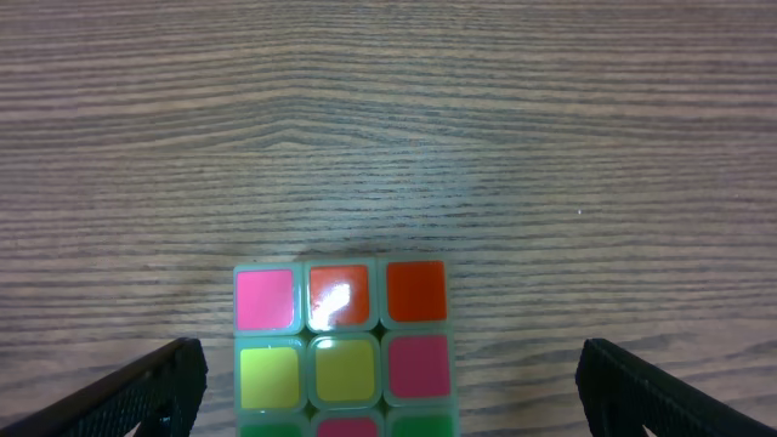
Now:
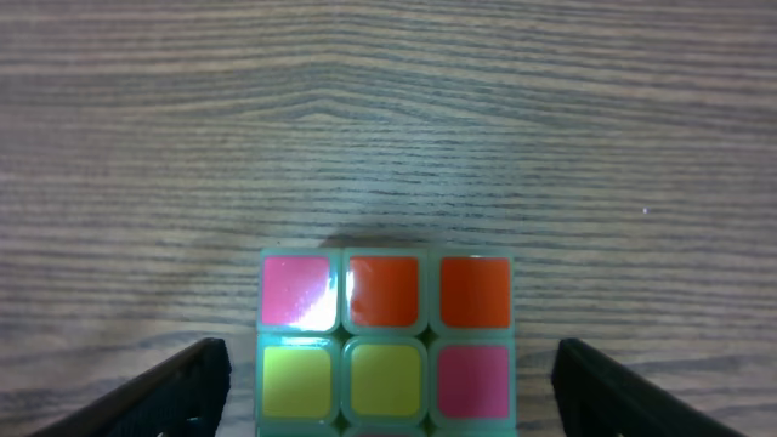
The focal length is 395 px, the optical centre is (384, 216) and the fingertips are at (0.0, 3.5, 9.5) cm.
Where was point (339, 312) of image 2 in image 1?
[303, 315]
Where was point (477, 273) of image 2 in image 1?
[417, 275]
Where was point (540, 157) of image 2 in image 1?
[485, 170]
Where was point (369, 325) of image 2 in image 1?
[329, 325]
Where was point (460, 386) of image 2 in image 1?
[408, 371]
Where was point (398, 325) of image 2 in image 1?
[353, 323]
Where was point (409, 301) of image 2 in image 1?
[362, 302]
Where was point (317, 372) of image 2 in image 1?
[286, 367]
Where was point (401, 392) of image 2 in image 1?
[358, 380]
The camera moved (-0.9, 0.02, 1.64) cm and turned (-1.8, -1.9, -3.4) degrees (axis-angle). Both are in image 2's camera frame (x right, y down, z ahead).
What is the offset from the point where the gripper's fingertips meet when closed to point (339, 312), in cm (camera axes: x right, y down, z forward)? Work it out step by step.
Same point in image 1: (303, 315)
Lens distortion: small
With the camera's turn undone = (303, 315) rotated by (1.8, 1.9, 3.4) degrees = (312, 297)
Shift in x = 312 - 339 = -27 px
Pixels from centre = 312 - 384 = -72 px
Depth = (focal length * move right - pixels from centre * move ahead) / shift = (395 * (-0.9) - (-72) * 1.64) / (-27) = (-355.5 - (-118.08)) / (-27) = -237.42 / (-27) = 8.8 cm
Right of the camera = (x - centre x) * depth / focal length = (339 - 384) * 8.8 / 395 = -1.0 cm
Down from the camera = (y - centre y) * depth / focal length = (312 - 216) * 8.8 / 395 = 2.1 cm
From the fingertips = (right, down, depth) - fingertips = (-1.0, 2.1, 8.8) - (0.0, 3.5, 9.5) = (-1.0, -1.4, -0.7) cm
Between the fingers? maybe
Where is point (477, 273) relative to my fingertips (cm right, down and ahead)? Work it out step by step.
Same point in image 1: (417, 275)
Lens distortion: small
With the camera's turn undone = (417, 275) rotated by (1.8, 1.9, 3.4) degrees = (427, 265)
Shift in x = 427 - 477 = -50 px
Pixels from centre = 427 - 384 = 43 px
Depth = (focal length * move right - pixels from centre * move ahead) / shift = (395 * (-0.9) - 43 * 1.64) / (-50) = (-355.5 - 70.52) / (-50) = -426.02 / (-50) = 8.5 cm
Right of the camera = (x - centre x) * depth / focal length = (477 - 384) * 8.5 / 395 = 2.0 cm
Down from the camera = (y - centre y) * depth / focal length = (273 - 216) * 8.5 / 395 = 1.2 cm
From the fingertips = (right, down, depth) - fingertips = (2.0, 1.2, 8.5) - (0.0, 3.5, 9.5) = (2.0, -2.3, -1.0) cm
Between the fingers? no
